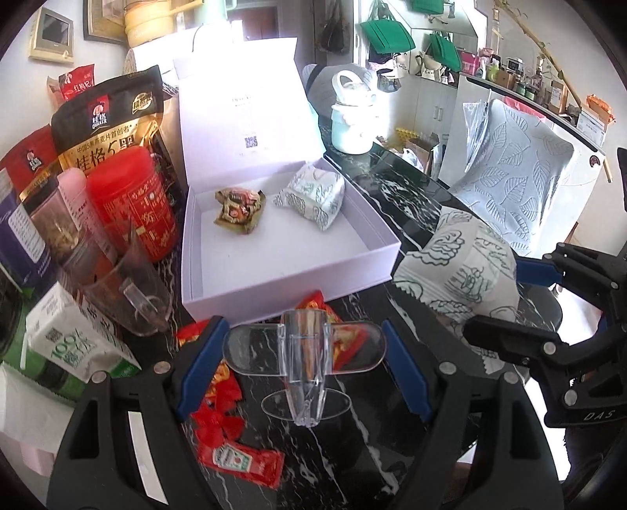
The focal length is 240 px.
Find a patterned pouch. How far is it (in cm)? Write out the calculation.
Location: (314, 192)
Edges: (291, 180), (340, 207)
Apparent span = √((340 − 291)² + (207 − 180)²) = 56 px
True span ≈ 8.0 cm
Distance = focal length × true span / apparent span = 240 × 8.0 / 56 = 34.3 cm
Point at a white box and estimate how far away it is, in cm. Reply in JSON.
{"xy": [225, 271], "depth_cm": 28.6}
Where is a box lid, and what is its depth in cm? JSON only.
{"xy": [245, 115], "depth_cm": 34.4}
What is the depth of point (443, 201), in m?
0.389
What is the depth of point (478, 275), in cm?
8.5
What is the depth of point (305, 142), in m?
0.370
